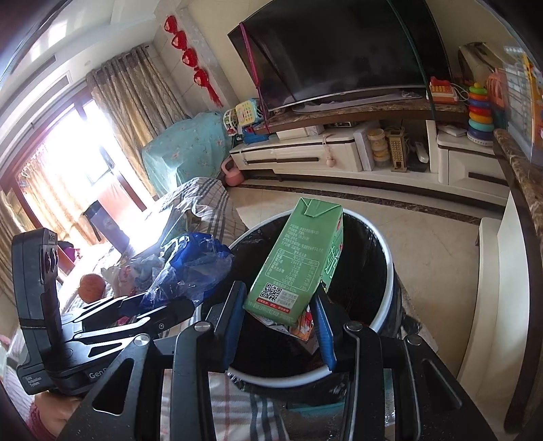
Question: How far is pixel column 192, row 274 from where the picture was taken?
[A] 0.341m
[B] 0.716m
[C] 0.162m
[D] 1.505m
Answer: [C]

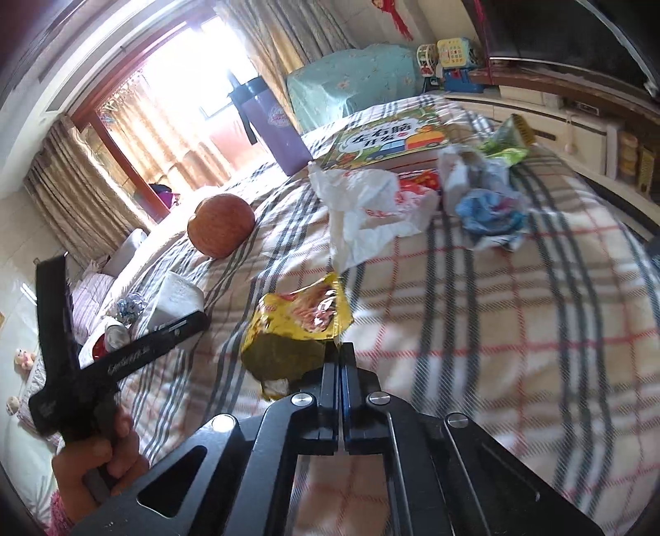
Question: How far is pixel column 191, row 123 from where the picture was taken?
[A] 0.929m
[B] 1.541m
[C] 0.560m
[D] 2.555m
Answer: [D]

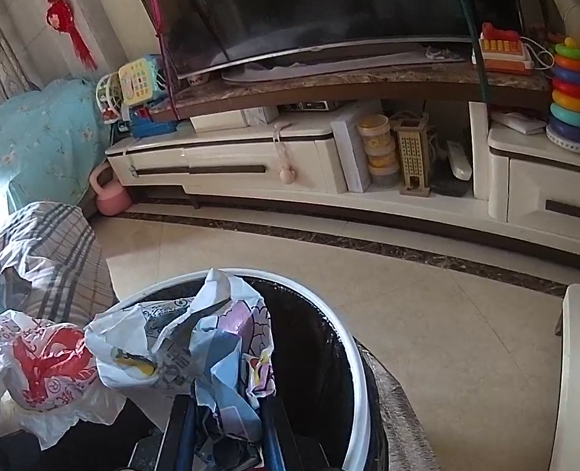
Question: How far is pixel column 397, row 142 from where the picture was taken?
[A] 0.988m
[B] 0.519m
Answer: [A]

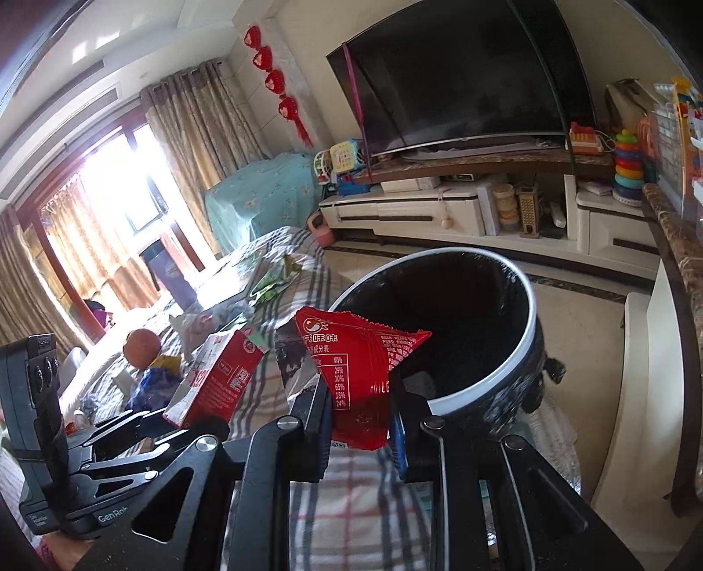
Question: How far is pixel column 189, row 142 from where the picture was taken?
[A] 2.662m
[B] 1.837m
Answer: [B]

